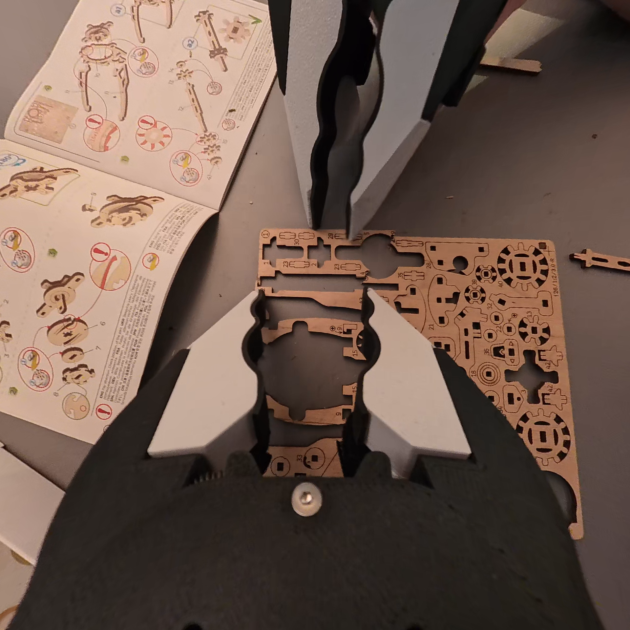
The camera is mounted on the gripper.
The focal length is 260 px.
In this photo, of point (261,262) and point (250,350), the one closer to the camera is point (250,350).
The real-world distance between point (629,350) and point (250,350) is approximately 8.8 inches.
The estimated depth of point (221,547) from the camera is 1.7 inches.
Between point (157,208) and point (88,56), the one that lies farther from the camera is point (88,56).
